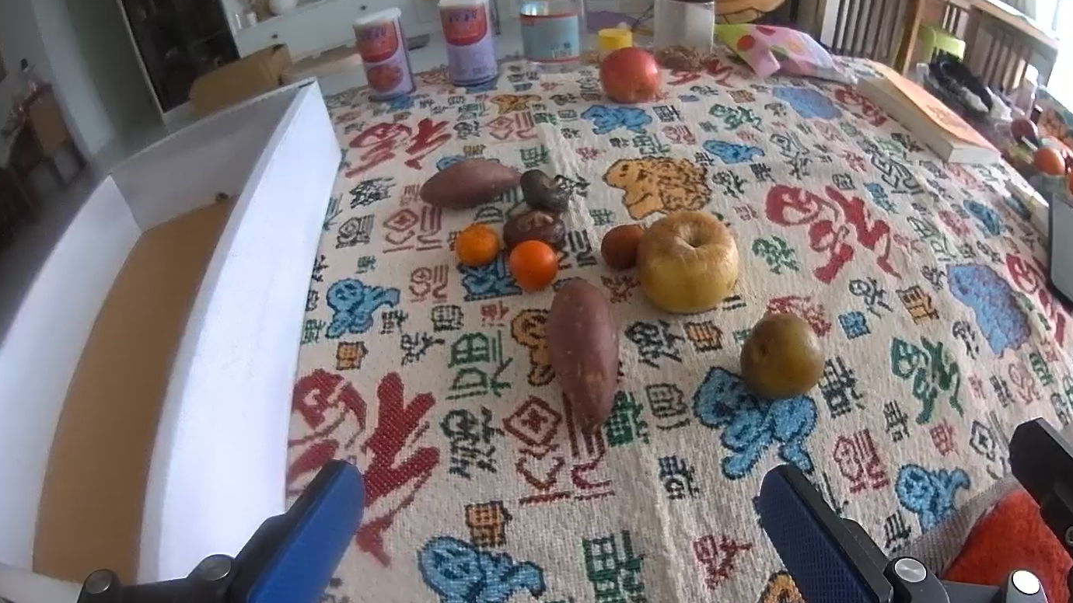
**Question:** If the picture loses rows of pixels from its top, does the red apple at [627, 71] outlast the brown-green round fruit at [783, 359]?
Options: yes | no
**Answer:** no

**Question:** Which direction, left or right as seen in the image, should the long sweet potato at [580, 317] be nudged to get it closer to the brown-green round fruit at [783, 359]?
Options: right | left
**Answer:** right

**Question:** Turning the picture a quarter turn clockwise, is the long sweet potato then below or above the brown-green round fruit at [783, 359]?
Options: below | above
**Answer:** above

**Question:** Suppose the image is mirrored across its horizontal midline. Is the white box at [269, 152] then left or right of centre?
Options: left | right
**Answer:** left

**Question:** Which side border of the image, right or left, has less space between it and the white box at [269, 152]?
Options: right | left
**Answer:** left

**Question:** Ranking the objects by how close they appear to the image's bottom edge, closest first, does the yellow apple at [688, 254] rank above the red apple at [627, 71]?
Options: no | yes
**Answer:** yes

